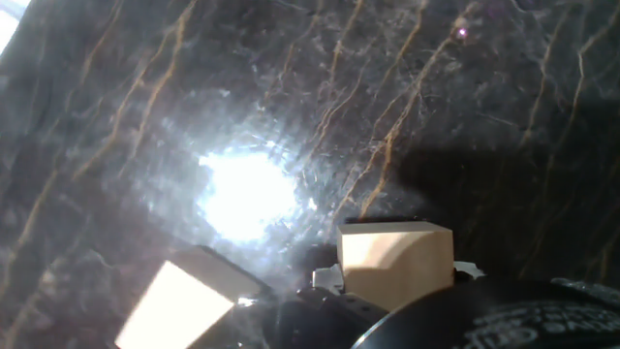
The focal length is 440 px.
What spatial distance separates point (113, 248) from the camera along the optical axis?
271 mm

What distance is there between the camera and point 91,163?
0.892 feet

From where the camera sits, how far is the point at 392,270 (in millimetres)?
182

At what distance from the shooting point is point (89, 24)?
273 mm

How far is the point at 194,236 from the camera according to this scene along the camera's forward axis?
0.889 feet

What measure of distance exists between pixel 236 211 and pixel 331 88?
0.315ft

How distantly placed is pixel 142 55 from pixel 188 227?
110 millimetres

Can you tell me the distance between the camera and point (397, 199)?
26.9 centimetres

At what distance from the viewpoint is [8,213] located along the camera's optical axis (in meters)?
0.272

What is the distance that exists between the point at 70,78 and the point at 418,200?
228mm

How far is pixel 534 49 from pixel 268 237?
7.85 inches

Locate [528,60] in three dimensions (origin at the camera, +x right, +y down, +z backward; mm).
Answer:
(130, -71, -269)

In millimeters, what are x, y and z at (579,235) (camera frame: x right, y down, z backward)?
(160, 35, -268)

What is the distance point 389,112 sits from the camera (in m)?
0.270

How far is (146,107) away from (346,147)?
12.6cm

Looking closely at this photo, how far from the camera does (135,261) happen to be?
0.890ft

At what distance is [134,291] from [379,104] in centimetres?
19.0

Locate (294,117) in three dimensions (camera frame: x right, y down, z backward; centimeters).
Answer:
(-1.4, -3.7, -27.1)
